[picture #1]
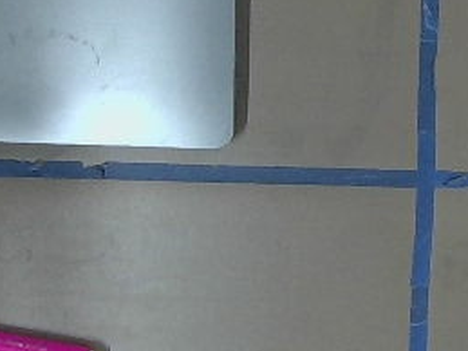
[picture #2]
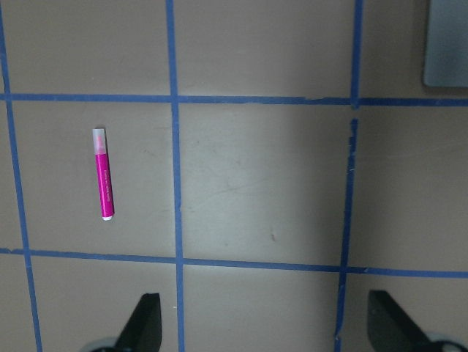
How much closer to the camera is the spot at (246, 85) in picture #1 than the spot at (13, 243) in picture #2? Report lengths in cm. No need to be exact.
8
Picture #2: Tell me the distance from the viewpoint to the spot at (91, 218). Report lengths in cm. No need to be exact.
51
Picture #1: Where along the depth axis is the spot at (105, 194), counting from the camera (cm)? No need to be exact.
48
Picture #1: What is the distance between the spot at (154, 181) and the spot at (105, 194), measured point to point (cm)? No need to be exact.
3
